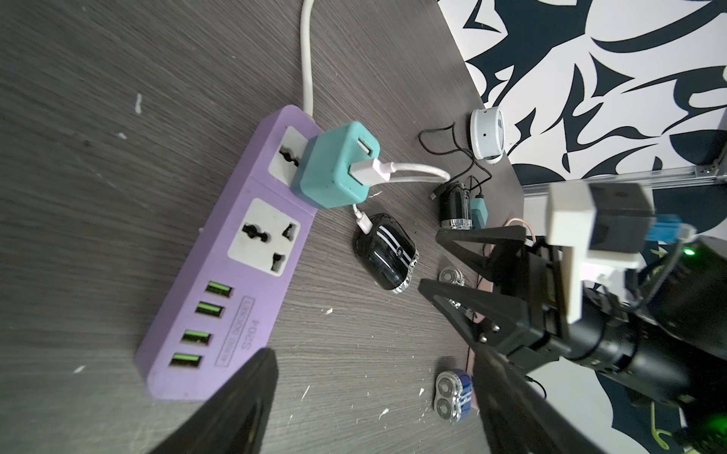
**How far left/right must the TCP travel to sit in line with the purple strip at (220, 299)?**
Left by 2.9 inches.

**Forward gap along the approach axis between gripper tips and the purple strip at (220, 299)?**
1.3 inches.

